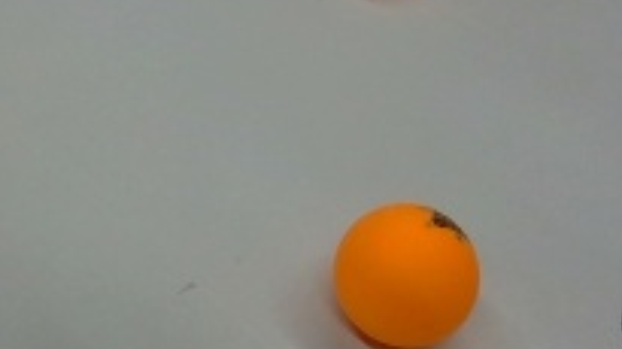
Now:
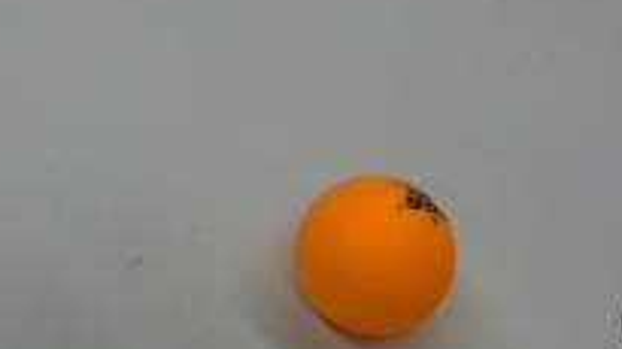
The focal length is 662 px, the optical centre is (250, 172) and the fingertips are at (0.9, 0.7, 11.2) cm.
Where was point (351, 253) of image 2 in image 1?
[384, 269]
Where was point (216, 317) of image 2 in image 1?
[262, 334]
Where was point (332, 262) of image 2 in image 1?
[368, 279]
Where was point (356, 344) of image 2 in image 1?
out of view
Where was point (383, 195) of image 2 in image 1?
[412, 216]
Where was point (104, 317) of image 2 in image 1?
[159, 333]
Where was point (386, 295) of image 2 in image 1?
[417, 306]
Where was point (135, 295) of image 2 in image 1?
[187, 315]
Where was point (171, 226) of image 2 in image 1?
[218, 256]
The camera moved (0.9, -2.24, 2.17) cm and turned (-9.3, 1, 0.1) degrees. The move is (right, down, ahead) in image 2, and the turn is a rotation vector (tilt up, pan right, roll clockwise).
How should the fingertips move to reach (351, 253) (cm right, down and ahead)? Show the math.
Same point in image 1: (384, 269)
Lens distortion: small
Without the rotation = (384, 269) rotated by (9.3, -1, -0.1) degrees = (371, 160)
Shift in y = 160 - 253 = -93 px
Pixels from centre = 160 - 172 = -12 px
Depth = (focal length * move down - pixels from centre * move ahead) / shift = (662 * (-2.24) - (-12) * 2.17) / (-93) = (-1482.88 - (-26.04)) / (-93) = -1456.84 / (-93) = 15.7 cm
Right of the camera = (x - centre x) * depth / focal length = (351 - 250) * 15.7 / 662 = 2.4 cm
Down from the camera = (y - centre y) * depth / focal length = (253 - 172) * 15.7 / 662 = 1.9 cm
Offset = (right, down, depth) - fingertips = (2.4, 1.9, 15.7) - (0.9, 0.7, 11.2) = (1.5, 1.2, 4.5) cm
Would the fingertips close on that exact spot? no
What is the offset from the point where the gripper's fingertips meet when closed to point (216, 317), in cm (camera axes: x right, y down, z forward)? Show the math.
Same point in image 1: (262, 334)
Lens distortion: small
Without the rotation = (262, 334) rotated by (9.3, -1, -0.1) degrees = (250, 223)
Shift in y = 223 - 317 = -94 px
Pixels from centre = 223 - 172 = 51 px
Depth = (focal length * move down - pixels from centre * move ahead) / shift = (662 * (-2.24) - 51 * 2.17) / (-94) = (-1482.88 - 110.67) / (-94) = -1593.55 / (-94) = 17.0 cm
Right of the camera = (x - centre x) * depth / focal length = (216 - 250) * 17.0 / 662 = -0.9 cm
Down from the camera = (y - centre y) * depth / focal length = (317 - 172) * 17.0 / 662 = 3.7 cm
Offset = (right, down, depth) - fingertips = (-0.9, 3.7, 17.0) - (0.9, 0.7, 11.2) = (-1.8, 3.0, 5.8) cm
Would the fingertips close on that exact spot? no
